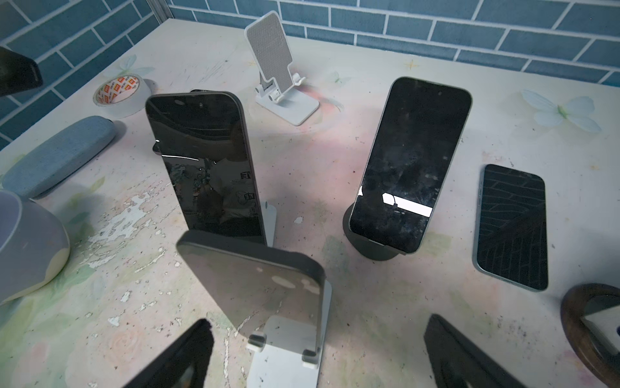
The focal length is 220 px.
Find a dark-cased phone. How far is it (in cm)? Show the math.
Pixel: (427, 108)
Opposite edges: (371, 150), (445, 176)
Span in the image = √((445 - 371)² + (176 - 150)²) = 78 px
Physical span ≈ 7.0 cm
Depth = focal length · physical span / span in the image = 220 · 7.0 / 78 = 19.7 cm
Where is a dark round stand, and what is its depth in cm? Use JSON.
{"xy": [362, 247], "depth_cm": 27.2}
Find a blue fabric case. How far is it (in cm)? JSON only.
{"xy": [72, 147], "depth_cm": 34.4}
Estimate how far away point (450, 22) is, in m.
0.419
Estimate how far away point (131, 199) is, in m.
0.329
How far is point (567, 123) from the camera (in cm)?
34.7
